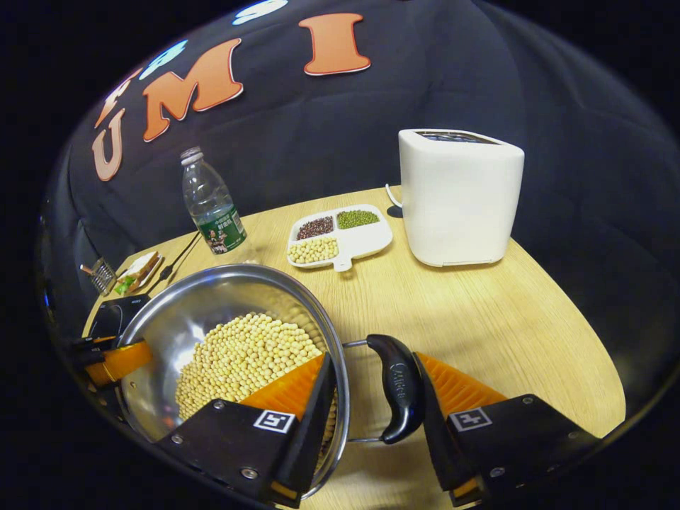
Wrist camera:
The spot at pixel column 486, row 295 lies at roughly 8 inches from the camera.
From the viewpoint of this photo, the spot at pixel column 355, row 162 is 22 inches away.
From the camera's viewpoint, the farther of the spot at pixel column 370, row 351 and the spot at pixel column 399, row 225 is the spot at pixel column 399, row 225.
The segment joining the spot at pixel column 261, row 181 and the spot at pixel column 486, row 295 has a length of 23 inches.
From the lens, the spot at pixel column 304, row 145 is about 20 inches away.
